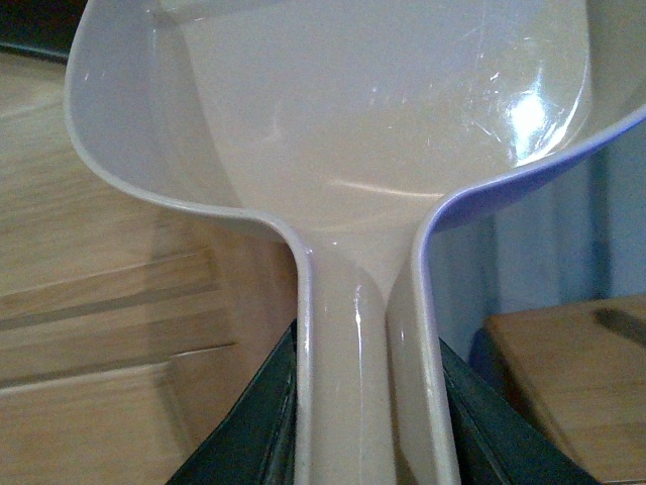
* **camera proximity the spot at column 438, row 356 vs the beige dustpan at column 384, row 121:** the spot at column 438, row 356
* **camera range to the spot at column 189, row 119:** 197 millimeters
* **Distance (the beige dustpan at column 384, row 121, the spot at column 244, row 173):** 67 millimeters
